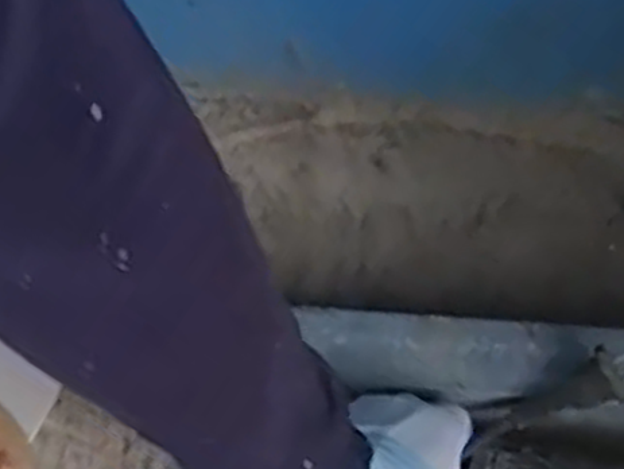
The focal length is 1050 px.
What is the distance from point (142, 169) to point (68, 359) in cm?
7.6

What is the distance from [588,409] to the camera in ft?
1.898

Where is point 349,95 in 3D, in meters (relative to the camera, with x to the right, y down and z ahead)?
(0.028, -0.102, 0.779)

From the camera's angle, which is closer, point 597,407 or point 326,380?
point 326,380

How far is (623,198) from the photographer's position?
0.711 meters

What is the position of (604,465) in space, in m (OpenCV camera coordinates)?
(0.160, 0.127, 0.564)

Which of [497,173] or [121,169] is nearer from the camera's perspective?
[121,169]

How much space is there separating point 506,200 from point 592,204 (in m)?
0.060

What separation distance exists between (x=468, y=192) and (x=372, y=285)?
0.343 ft

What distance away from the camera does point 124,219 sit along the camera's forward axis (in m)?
0.281

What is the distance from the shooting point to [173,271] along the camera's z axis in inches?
11.96

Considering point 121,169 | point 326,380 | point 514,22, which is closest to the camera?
point 121,169

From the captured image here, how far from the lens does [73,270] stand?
280mm

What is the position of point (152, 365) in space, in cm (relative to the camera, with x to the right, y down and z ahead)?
(-4.9, 4.1, 32.4)

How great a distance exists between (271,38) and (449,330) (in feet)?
0.795

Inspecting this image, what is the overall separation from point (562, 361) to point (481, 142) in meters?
0.210

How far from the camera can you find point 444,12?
0.658 metres

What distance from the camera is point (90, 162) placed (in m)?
0.265

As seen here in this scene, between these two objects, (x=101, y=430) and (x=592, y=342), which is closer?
(x=592, y=342)

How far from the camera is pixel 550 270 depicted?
70.6 cm

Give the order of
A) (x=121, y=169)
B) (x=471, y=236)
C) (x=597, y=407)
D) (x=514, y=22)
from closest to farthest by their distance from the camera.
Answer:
(x=121, y=169) < (x=597, y=407) < (x=514, y=22) < (x=471, y=236)

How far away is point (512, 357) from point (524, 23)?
20.6 cm

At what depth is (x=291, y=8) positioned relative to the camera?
2.304ft
